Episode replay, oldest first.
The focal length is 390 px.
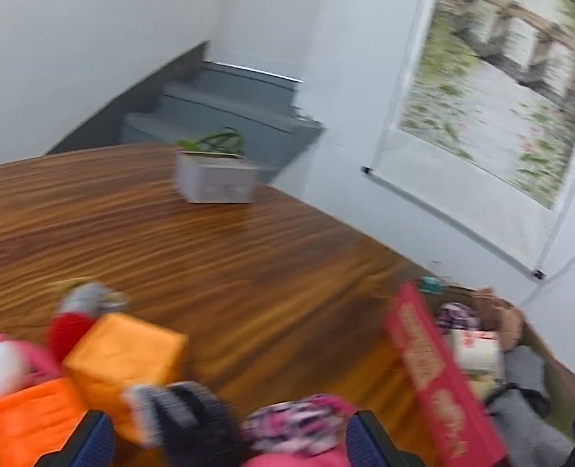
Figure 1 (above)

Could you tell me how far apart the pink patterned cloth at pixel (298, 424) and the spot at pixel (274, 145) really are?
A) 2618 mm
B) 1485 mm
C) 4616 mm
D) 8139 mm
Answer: B
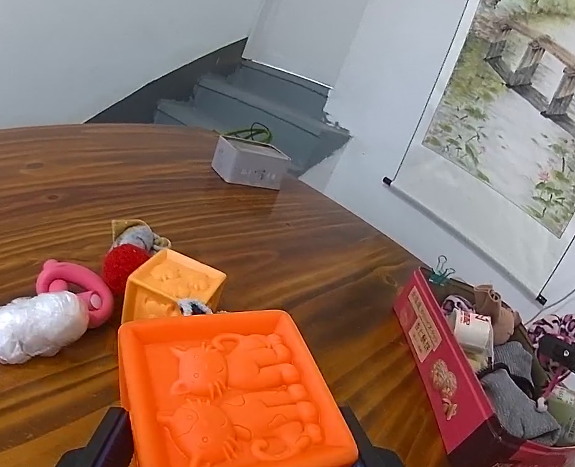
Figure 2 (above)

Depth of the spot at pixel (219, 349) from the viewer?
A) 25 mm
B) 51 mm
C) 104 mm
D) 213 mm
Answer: C
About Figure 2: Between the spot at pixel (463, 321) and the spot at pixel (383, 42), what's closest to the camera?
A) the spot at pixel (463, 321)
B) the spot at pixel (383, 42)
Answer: A
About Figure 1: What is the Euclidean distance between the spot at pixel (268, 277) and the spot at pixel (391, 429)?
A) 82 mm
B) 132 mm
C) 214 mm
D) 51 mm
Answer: C
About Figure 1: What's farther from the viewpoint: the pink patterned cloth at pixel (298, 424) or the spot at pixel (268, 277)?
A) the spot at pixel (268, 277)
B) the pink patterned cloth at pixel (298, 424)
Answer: A
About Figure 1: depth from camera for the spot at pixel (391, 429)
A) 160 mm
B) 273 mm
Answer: B
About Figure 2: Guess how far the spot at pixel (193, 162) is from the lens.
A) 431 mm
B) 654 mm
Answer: B
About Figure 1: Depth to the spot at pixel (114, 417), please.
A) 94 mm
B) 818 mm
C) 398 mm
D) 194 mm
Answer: D
